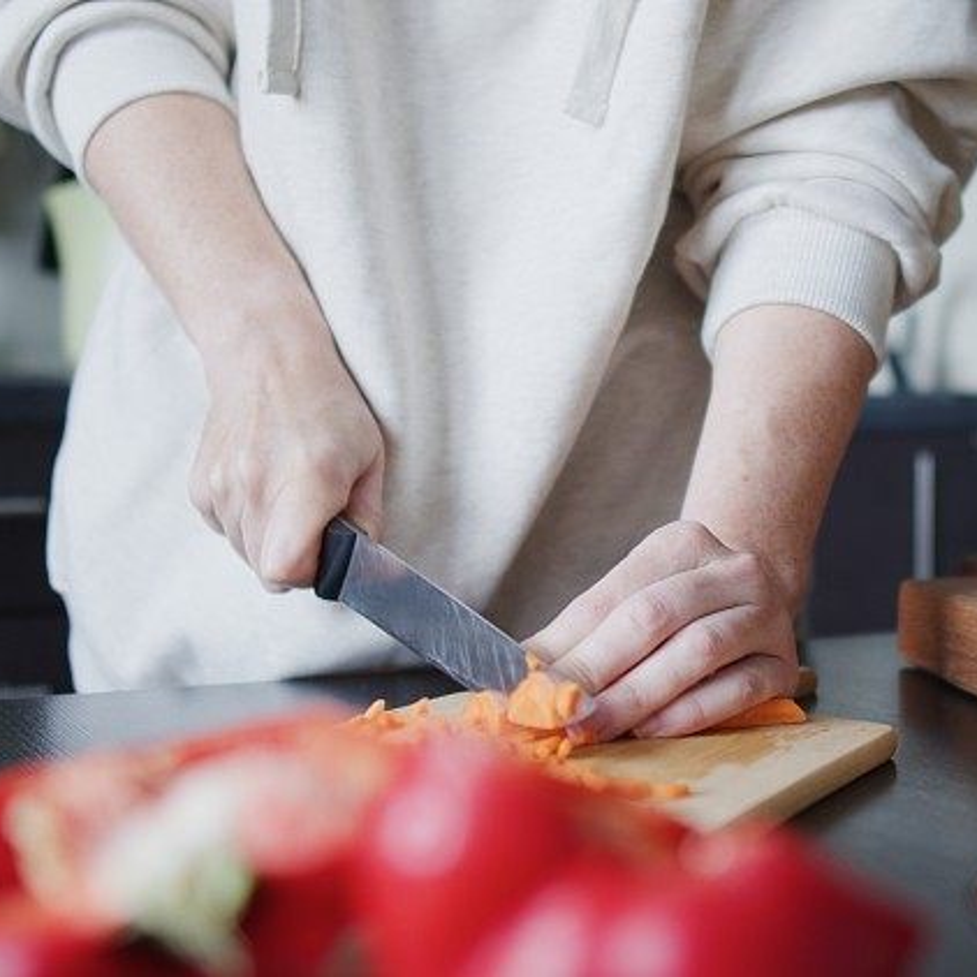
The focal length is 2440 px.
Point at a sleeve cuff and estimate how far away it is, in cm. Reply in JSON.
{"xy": [804, 274], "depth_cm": 114.4}
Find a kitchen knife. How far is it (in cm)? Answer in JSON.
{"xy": [415, 610], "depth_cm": 101.0}
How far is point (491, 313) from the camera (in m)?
1.168
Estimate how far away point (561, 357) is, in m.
1.149
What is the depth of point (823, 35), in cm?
118.3
